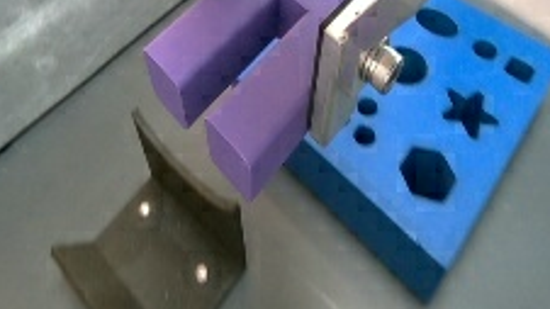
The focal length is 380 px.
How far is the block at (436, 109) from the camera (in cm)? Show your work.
Actual span: about 23.6 cm
Edge pixels: (356, 234), (496, 17)
Span in pixels = sqrt((496 - 356)^2 + (234 - 17)^2) = 258 px
Distance from the camera = focal length * actual span / span in pixels = 380 * 23.6 / 258 = 34.8 cm
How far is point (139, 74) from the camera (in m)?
0.46
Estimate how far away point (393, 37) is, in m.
0.39
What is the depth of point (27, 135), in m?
0.42
